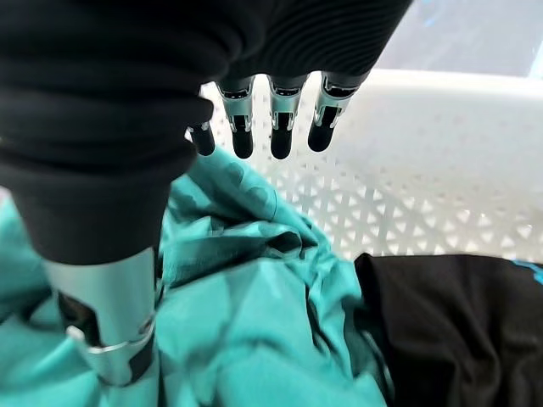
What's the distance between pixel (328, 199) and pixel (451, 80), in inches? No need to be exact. Roughly 4 inches
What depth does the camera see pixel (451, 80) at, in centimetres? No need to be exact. Roughly 15 centimetres
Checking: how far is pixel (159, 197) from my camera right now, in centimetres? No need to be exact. Roughly 6 centimetres
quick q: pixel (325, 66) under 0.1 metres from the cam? Yes
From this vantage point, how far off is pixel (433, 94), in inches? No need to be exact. Roughly 6 inches
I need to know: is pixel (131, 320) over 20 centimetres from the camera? No
